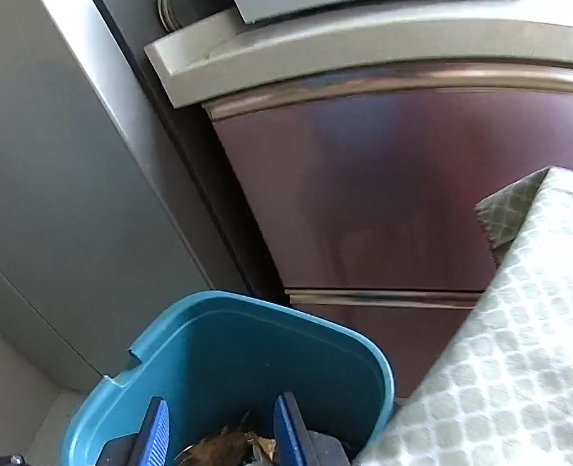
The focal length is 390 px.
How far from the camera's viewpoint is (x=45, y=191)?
462 millimetres

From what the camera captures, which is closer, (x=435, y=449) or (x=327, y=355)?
(x=435, y=449)

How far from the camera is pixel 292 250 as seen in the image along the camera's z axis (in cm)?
57.2

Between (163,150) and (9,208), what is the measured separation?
303mm

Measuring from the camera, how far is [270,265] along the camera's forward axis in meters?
0.668

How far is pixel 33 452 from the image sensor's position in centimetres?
97.6

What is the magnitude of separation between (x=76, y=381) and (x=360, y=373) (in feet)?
3.715

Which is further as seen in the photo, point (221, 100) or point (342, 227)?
point (342, 227)

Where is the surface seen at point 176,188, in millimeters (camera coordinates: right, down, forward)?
(-134, -57, 462)

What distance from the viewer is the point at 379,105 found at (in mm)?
392

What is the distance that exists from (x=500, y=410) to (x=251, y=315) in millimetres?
198

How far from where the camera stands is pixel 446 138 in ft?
1.285

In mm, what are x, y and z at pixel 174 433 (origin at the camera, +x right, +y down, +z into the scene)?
(-101, 184, 307)

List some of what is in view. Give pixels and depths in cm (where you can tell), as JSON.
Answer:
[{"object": "maroon cabinet", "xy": [435, 181], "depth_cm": 43.0}, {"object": "green checked cloth", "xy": [560, 412]}, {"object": "wrapper", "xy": [216, 456], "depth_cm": 31.6}]

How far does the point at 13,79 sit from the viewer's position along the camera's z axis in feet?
1.136

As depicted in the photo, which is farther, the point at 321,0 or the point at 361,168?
the point at 321,0

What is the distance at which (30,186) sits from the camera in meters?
0.461

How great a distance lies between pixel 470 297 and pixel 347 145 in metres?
0.288
